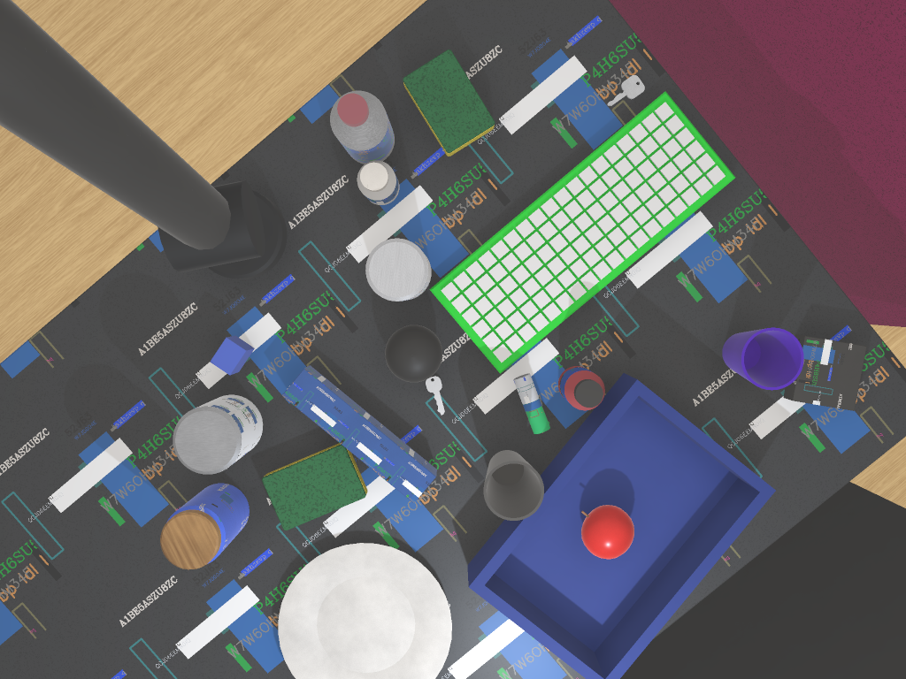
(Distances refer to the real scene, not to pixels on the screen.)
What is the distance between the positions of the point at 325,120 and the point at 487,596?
0.581 m

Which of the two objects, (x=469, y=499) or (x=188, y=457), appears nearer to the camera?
(x=188, y=457)

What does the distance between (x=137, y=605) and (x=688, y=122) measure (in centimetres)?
87.6

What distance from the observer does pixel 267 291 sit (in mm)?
996

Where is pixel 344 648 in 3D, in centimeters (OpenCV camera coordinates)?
(-13.2, 37.6, 101.7)

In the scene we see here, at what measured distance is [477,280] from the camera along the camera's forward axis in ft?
3.219

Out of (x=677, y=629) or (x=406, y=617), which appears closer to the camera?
(x=406, y=617)

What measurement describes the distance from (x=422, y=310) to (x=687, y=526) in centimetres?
41.3

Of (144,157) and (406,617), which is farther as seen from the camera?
(406,617)

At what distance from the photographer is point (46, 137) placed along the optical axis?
52.2cm

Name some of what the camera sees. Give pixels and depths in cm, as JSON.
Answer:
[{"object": "can", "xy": [217, 434], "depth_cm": 89.5}]

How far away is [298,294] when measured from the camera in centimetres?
99.6

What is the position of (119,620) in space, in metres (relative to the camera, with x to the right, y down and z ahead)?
(-0.406, 0.343, 1.019)

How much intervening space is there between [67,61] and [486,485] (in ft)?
1.886

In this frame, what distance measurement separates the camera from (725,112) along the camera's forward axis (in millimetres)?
1304

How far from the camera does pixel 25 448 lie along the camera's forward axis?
1007 mm

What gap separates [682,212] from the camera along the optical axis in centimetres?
97.6

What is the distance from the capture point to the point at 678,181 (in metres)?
0.971
